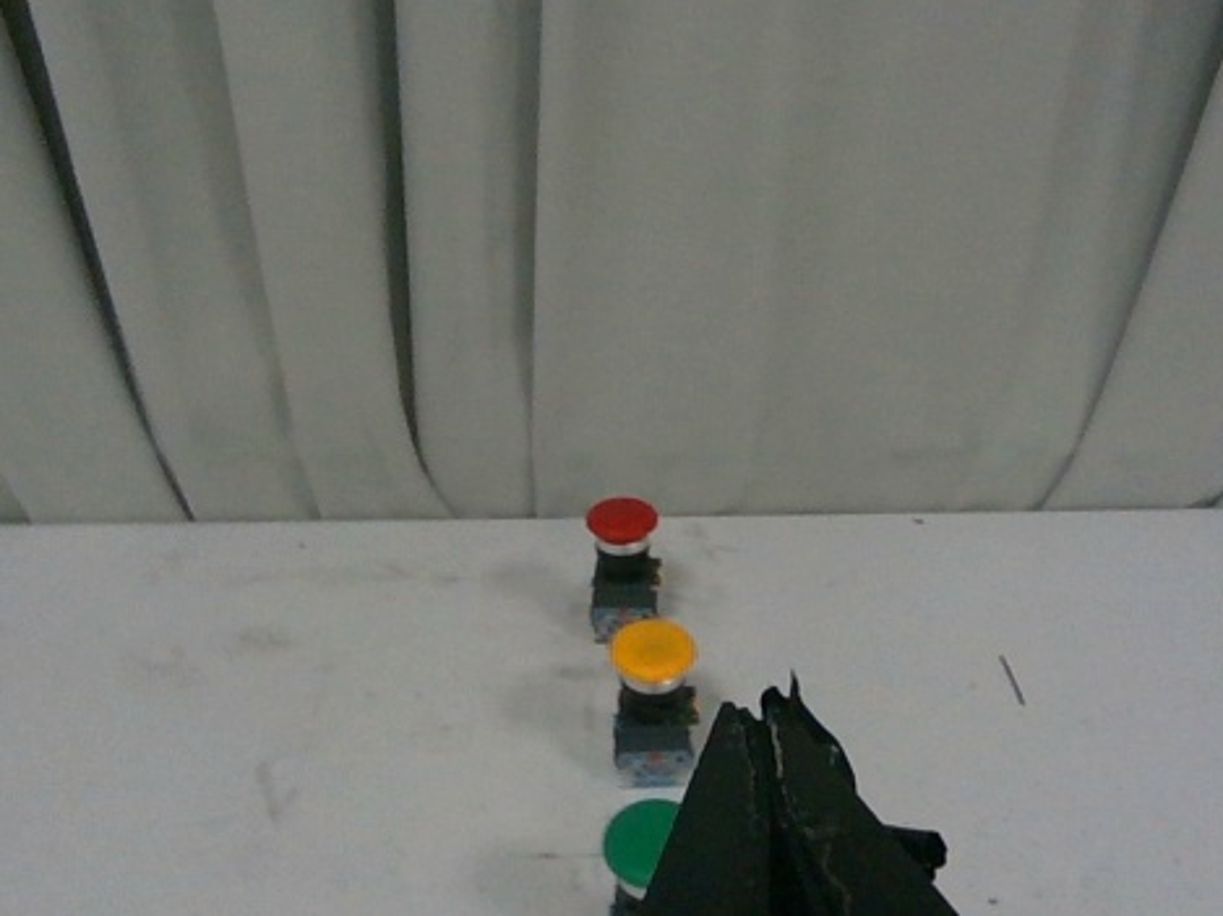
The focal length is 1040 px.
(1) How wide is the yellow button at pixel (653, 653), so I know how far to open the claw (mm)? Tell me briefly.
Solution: About 36 mm, judging by the image.
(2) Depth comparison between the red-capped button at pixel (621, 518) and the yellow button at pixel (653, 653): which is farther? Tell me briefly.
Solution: The red-capped button sits farther back.
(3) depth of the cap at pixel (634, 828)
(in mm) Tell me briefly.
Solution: 365 mm from the camera.
